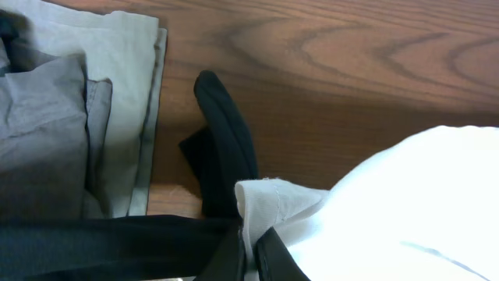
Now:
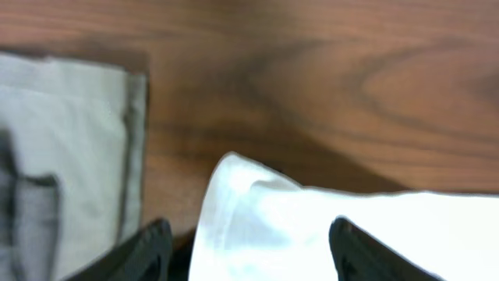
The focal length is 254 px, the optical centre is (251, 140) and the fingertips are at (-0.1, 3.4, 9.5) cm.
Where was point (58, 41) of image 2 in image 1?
[110, 7]
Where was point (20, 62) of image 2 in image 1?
[92, 15]
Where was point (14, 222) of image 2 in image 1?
[86, 101]
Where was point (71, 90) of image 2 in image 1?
[125, 28]
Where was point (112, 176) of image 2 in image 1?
[145, 80]
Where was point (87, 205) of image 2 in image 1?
[127, 97]
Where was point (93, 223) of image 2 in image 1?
[131, 108]
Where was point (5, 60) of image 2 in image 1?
[83, 13]
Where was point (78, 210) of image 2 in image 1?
[123, 99]
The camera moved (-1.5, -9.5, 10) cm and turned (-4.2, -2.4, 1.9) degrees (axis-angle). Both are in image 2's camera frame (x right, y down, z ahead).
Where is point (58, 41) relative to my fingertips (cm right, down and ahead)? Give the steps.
Same point in image 1: (110, 7)
Lens distortion: small
With the camera's turn undone = (110, 7) rotated by (4.2, 2.4, -1.9) degrees = (113, -10)
Parallax in x = 113 - 58 = 55 px
Pixels from centre = 113 - 251 = -138 px
Depth = (focal length * move right - pixels from centre * move ahead) / parallax = (254 * (-1.5) - (-138) * 10) / 55 = (-381 - (-1380)) / 55 = 999 / 55 = 18.2 cm
Right of the camera: about -14.1 cm
Down from the camera: about -7.2 cm
From the fingertips = (right, down, depth) - fingertips = (-14.1, -7.2, 18.2) - (-0.1, 3.4, 9.5) = (-14.0, -10.6, 8.7) cm
Is that point where the fingertips would close? no
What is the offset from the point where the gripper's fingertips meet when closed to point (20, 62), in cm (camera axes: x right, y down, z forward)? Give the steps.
Same point in image 1: (92, 15)
Lens distortion: small
With the camera's turn undone = (92, 15) rotated by (4.2, 2.4, -1.9) degrees = (96, 0)
Parallax in x = 96 - 20 = 76 px
Pixels from centre = 96 - 251 = -155 px
Depth = (focal length * move right - pixels from centre * move ahead) / parallax = (254 * (-1.5) - (-155) * 10) / 76 = (-381 - (-1550)) / 76 = 1169 / 76 = 15.4 cm
Right of the camera: about -14.2 cm
Down from the camera: about -4.8 cm
From the fingertips = (right, down, depth) - fingertips = (-14.2, -4.8, 15.4) - (-0.1, 3.4, 9.5) = (-14.1, -8.2, 5.9) cm
Is that point where the fingertips would close? no
